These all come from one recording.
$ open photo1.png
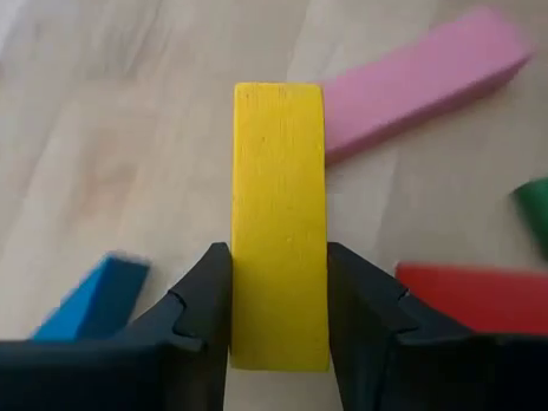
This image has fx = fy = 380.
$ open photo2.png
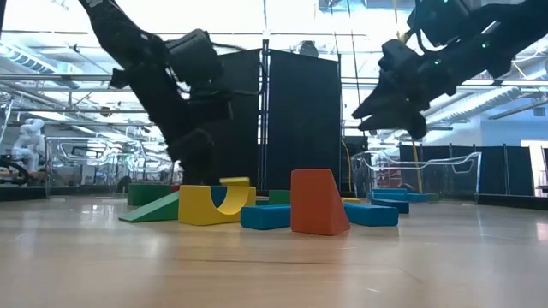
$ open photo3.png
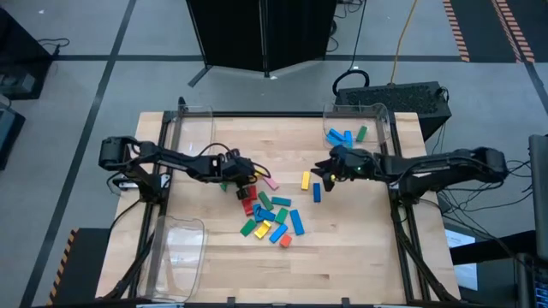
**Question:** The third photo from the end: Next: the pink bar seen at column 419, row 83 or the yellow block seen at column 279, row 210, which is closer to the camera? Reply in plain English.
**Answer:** Closer: the yellow block

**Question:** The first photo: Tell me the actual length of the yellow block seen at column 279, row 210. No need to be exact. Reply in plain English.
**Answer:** Roughly 7 cm at its longest.

